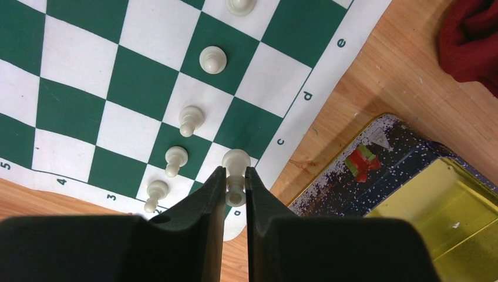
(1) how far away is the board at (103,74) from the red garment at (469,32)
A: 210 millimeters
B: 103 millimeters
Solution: A
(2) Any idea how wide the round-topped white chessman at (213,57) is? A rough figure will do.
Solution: 15 millimeters
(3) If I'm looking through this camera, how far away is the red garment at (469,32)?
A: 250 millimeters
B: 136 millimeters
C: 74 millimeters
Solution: B
